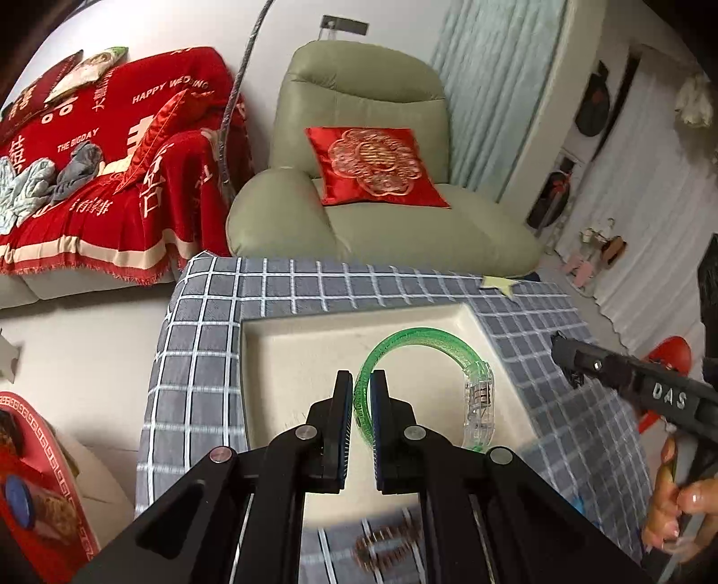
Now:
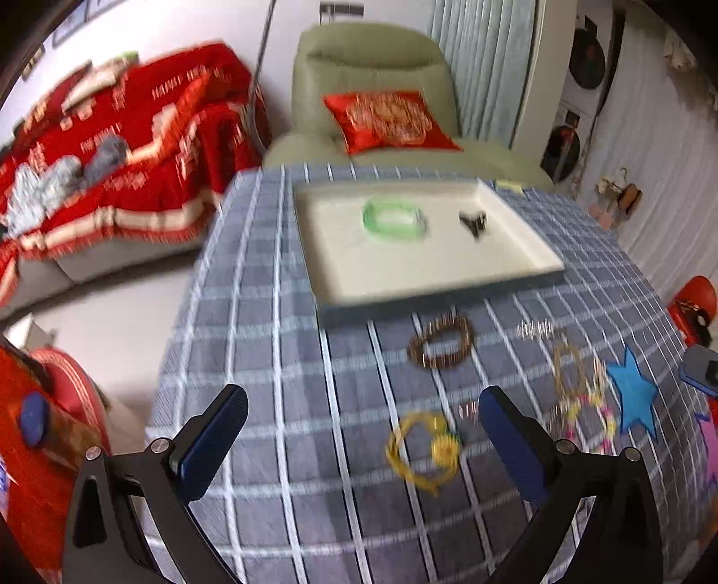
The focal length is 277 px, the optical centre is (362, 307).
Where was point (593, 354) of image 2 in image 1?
hidden
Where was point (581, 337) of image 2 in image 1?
hidden
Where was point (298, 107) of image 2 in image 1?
[279, 134]
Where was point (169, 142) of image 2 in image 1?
[137, 165]
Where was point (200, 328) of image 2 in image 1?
hidden
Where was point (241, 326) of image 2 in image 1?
hidden
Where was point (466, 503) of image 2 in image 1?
out of view
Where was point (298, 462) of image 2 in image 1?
out of view
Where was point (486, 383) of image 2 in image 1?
[421, 570]
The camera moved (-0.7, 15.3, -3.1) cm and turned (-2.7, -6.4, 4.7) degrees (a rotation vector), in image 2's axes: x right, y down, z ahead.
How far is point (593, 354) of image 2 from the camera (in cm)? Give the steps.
In image 1: hidden, so can't triangulate
Depth by eye ≈ 20.3 cm
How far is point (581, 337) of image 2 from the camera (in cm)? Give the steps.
In image 1: hidden, so can't triangulate
Depth by eye ≈ 21.6 cm
